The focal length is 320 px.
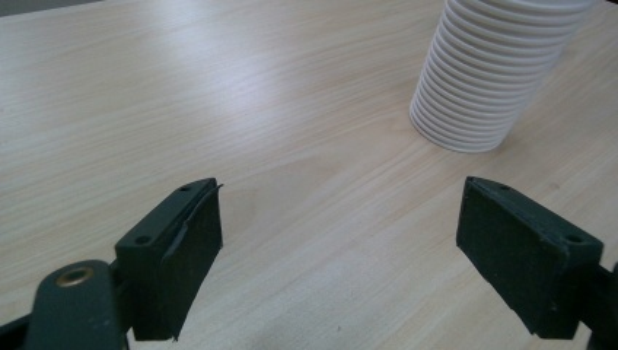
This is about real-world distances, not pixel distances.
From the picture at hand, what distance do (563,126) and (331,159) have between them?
19.4 cm

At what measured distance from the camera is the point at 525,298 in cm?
7.2

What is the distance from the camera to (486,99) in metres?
0.194

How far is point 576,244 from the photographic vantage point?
0.201ft

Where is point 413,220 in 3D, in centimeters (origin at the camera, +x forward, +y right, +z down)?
(18.7, 6.2, 2.7)

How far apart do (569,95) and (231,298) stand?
0.328m

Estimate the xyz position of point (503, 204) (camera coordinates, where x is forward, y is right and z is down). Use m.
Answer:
(0.079, 0.049, 0.007)

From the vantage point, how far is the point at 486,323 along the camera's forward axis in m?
0.151

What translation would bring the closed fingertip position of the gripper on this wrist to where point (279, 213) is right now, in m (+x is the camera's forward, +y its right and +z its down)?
(0.073, -0.027, 0.015)

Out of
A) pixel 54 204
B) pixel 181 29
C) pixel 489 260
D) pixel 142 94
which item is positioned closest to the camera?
pixel 489 260

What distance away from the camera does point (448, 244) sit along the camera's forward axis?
0.584 feet

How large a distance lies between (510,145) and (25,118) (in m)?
0.361

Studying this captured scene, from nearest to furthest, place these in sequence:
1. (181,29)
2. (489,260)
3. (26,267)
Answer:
1. (489,260)
2. (26,267)
3. (181,29)

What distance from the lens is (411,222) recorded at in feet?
0.612

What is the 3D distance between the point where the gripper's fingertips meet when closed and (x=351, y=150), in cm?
11.4

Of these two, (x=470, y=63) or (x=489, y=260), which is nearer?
(x=489, y=260)

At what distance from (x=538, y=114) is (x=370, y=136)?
149mm

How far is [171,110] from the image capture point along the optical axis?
0.245 meters

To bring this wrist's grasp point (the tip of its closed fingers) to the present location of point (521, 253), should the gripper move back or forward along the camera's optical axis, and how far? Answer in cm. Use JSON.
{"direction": "back", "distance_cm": 4.1}

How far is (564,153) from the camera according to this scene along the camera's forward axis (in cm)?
23.1

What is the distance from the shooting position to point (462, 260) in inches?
6.78

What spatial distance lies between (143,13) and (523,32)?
0.368 metres

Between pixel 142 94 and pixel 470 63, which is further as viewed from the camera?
pixel 142 94

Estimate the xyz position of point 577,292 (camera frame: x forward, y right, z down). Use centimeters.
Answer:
(6.3, 5.4, 2.4)

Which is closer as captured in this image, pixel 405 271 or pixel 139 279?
pixel 139 279

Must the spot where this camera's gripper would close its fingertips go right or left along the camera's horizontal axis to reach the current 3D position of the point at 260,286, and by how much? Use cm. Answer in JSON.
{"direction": "left", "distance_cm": 3.4}

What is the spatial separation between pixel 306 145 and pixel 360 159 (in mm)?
39
